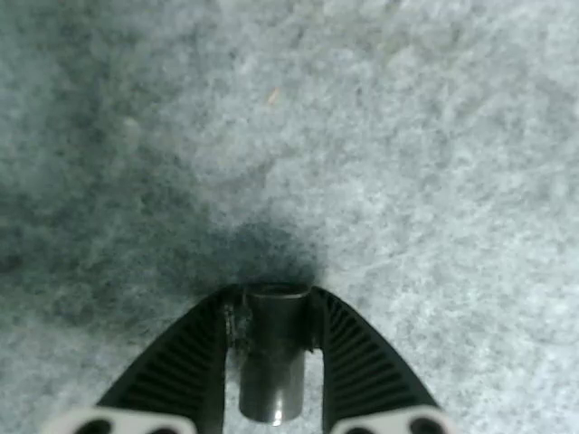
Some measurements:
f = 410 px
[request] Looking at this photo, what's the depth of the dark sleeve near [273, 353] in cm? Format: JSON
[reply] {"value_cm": 10.1}
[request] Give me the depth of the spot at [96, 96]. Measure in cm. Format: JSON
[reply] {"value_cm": 10.1}
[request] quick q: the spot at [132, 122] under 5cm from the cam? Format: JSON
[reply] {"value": false}
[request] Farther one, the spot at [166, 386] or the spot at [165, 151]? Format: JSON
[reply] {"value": "spot at [165, 151]"}
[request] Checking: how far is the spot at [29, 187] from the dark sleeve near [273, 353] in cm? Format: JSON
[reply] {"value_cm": 7.5}
